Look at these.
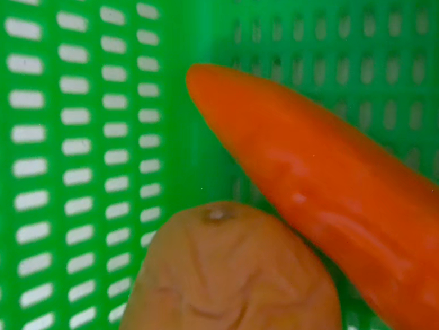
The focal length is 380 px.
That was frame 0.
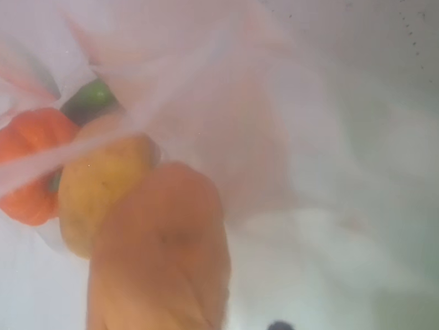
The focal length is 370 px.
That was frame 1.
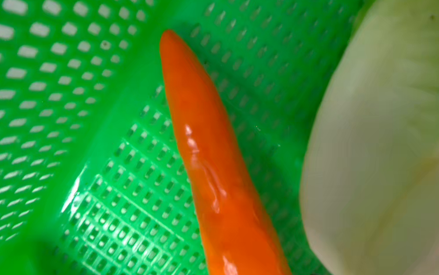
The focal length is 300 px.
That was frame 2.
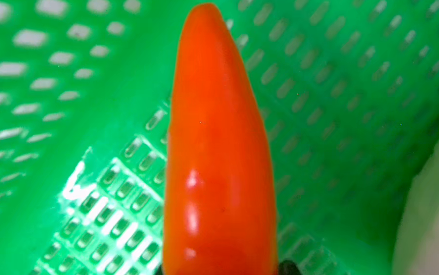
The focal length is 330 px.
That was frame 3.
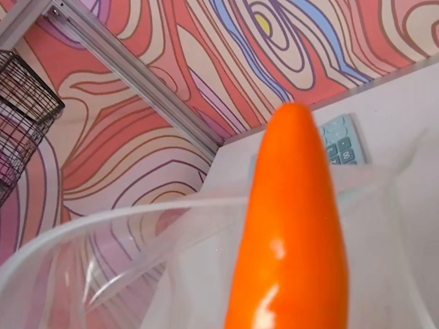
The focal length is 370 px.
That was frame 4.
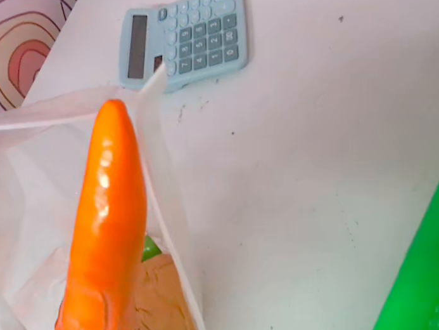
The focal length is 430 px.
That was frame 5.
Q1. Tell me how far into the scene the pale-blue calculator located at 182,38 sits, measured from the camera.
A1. 0.497 m

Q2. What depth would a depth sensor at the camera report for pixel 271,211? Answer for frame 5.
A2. 0.394 m

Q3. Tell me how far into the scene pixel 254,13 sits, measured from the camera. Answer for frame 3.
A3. 0.097 m

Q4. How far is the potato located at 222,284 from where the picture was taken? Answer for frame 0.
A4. 0.084 m

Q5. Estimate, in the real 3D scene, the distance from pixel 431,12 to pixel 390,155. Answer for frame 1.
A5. 0.067 m

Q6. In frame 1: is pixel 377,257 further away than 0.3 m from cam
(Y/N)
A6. N

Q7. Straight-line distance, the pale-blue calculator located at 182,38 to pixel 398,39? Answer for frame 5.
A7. 0.213 m

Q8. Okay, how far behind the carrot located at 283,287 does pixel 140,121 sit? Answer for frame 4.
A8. 0.668 m

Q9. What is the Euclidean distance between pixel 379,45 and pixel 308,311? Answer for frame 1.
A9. 0.136 m

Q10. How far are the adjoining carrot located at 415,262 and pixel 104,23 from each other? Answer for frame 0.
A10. 0.091 m

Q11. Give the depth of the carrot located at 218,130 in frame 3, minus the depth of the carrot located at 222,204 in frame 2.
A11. -0.061 m

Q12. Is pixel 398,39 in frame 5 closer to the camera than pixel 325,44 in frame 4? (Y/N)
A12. Y

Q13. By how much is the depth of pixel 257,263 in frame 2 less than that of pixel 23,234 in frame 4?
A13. 0.442 m

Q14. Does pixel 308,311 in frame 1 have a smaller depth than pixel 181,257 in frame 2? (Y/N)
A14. N

